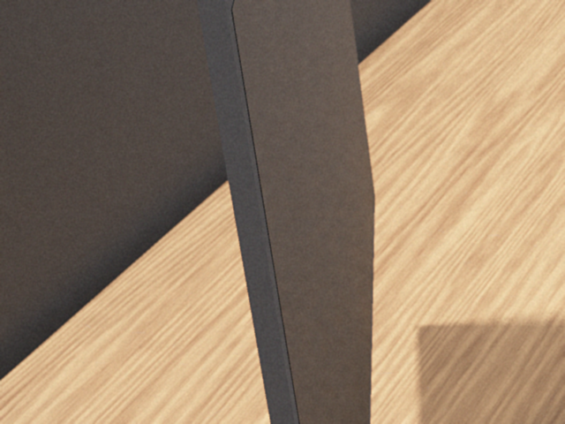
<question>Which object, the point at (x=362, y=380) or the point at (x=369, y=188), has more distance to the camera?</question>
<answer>point at (x=369, y=188)</answer>
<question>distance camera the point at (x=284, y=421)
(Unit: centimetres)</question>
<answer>53.1</answer>
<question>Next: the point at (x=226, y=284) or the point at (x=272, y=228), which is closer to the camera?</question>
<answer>point at (x=272, y=228)</answer>
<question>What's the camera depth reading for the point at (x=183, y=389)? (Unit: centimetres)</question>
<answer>111.1</answer>
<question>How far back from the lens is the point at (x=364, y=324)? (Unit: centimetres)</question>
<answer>87.4</answer>
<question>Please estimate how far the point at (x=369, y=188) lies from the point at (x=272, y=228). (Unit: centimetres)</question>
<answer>52.1</answer>
